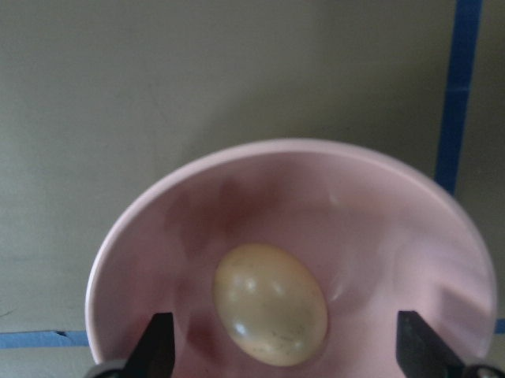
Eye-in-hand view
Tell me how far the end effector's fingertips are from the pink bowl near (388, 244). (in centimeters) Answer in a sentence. The pink bowl is 5.7 centimeters away.
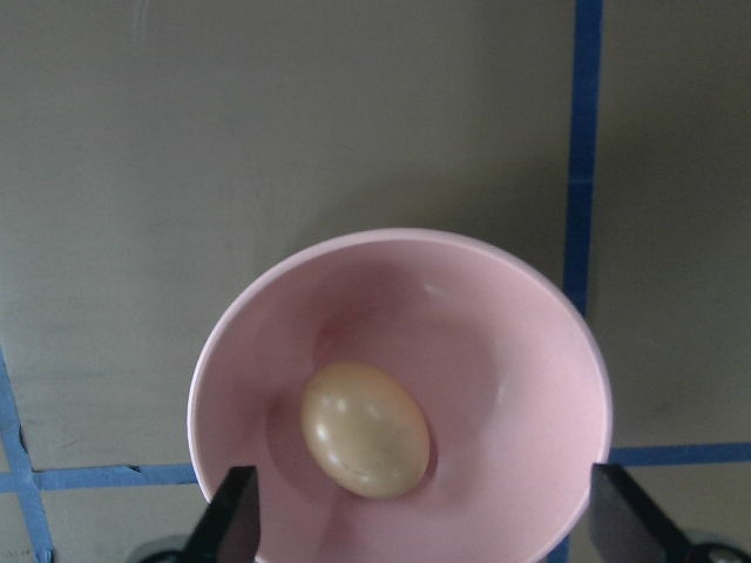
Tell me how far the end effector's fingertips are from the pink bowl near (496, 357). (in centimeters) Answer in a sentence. The pink bowl is 6.4 centimeters away.
